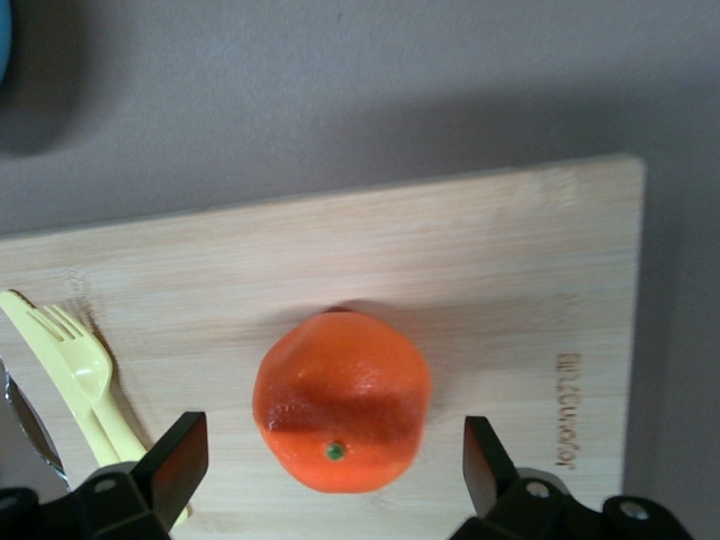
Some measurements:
The gripper's remaining advance to be level with the board @ column 503, row 270 is 30 millimeters.
The gripper-frame move from the fingertips to the orange @ column 341, row 398 is 2 millimeters to the right, 17 millimeters up and 2 millimeters back.
Measured against the claw, the board @ column 503, row 270 lies right.
